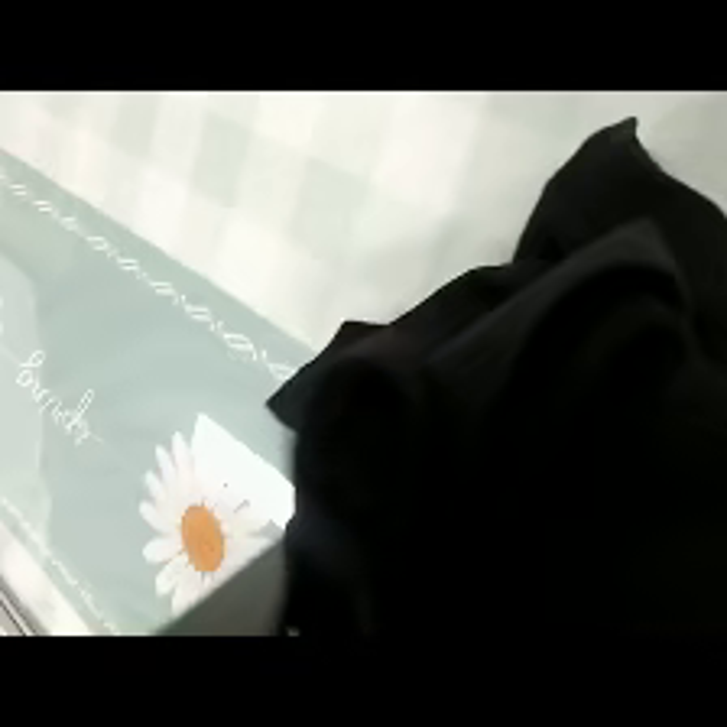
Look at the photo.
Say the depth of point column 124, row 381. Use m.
approximately 0.480 m
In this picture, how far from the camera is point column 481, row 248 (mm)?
approximately 293 mm
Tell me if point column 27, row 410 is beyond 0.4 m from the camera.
yes
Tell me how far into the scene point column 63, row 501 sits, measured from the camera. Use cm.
approximately 55.7 cm
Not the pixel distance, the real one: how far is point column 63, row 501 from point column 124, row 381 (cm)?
approximately 13.4 cm
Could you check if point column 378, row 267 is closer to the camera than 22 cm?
no
